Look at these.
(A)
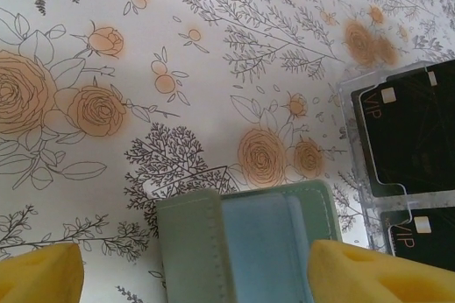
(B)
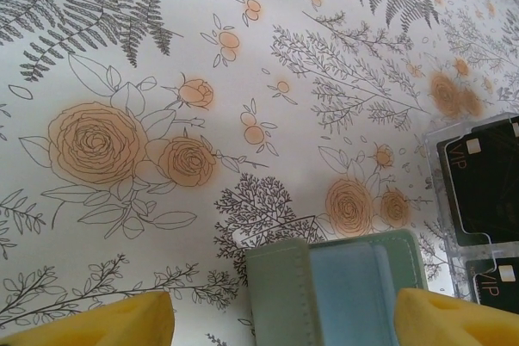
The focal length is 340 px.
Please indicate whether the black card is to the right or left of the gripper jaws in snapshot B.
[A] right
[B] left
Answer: A
